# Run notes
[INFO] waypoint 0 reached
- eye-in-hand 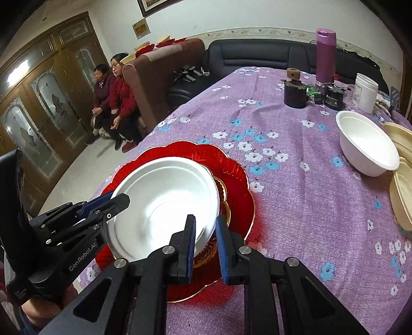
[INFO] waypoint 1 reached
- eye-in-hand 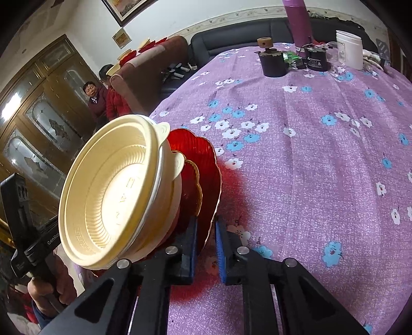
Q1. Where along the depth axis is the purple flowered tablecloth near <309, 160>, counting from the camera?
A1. 149 millimetres

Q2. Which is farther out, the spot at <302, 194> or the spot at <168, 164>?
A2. the spot at <302, 194>

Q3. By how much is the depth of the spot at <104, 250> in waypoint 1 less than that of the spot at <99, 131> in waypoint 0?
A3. 1678 millimetres

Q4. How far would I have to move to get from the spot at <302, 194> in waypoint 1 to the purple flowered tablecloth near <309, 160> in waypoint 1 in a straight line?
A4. 44 millimetres

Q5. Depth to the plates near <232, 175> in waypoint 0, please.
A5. 177 millimetres

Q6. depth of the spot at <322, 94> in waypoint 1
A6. 187 millimetres

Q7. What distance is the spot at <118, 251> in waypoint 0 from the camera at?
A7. 137 millimetres

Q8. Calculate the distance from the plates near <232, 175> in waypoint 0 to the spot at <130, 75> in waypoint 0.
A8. 1282 millimetres

